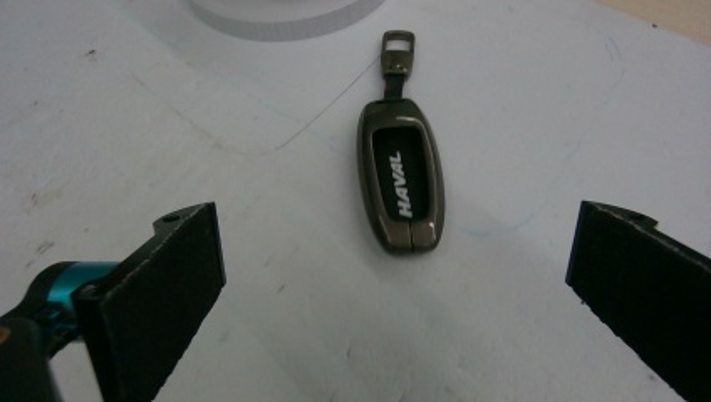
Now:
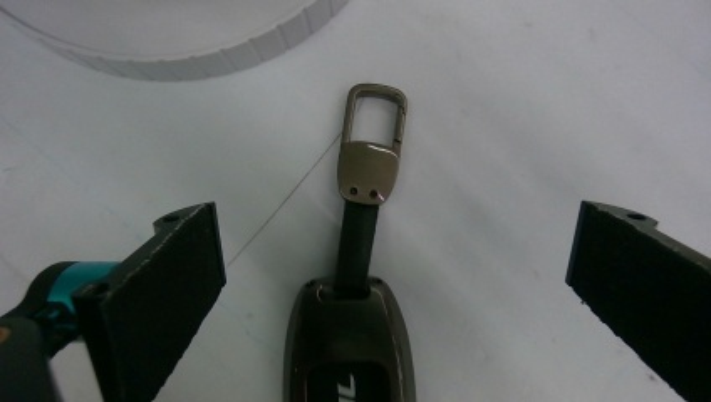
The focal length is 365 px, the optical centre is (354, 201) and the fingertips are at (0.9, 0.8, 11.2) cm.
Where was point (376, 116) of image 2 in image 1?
[399, 45]
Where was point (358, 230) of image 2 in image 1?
[394, 84]
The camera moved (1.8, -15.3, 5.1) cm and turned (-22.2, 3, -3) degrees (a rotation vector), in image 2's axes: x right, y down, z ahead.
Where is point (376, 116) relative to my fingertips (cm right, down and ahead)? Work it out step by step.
Same point in image 1: (399, 45)
Lens distortion: small
Without the rotation = (399, 45) rotated by (22.2, -3, 3) degrees = (405, -163)
Parallax in y = -163 - 116 = -279 px
Pixels from centre = -163 - 201 = -364 px
Depth = (focal length * move down - pixels from centre * move ahead) / parallax = (365 * (-15.3) - (-364) * 5.1) / (-279) = (-5584.5 - (-1856.4)) / (-279) = -3728.1 / (-279) = 13.4 cm
Right of the camera = (x - centre x) * depth / focal length = (376 - 354) * 13.4 / 365 = 0.8 cm
Down from the camera = (y - centre y) * depth / focal length = (116 - 201) * 13.4 / 365 = -3.1 cm
Offset = (right, down, depth) - fingertips = (0.8, -3.1, 13.4) - (0.9, 0.8, 11.2) = (-0.1, -3.9, 2.2) cm
Between the fingers? no
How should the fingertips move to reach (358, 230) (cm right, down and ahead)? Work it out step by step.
Same point in image 1: (394, 84)
Lens distortion: small
Without the rotation = (394, 84) rotated by (22.2, -3, 3) degrees = (394, -101)
Parallax in y = -101 - 230 = -331 px
Pixels from centre = -101 - 201 = -302 px
Depth = (focal length * move down - pixels from centre * move ahead) / parallax = (365 * (-15.3) - (-302) * 5.1) / (-331) = (-5584.5 - (-1540.2)) / (-331) = -4044.3 / (-331) = 12.2 cm
Right of the camera = (x - centre x) * depth / focal length = (358 - 354) * 12.2 / 365 = 0.1 cm
Down from the camera = (y - centre y) * depth / focal length = (230 - 201) * 12.2 / 365 = 1.0 cm
Offset = (right, down, depth) - fingertips = (0.1, 1.0, 12.2) - (0.9, 0.8, 11.2) = (-0.8, 0.2, 1.0) cm
Between the fingers? maybe
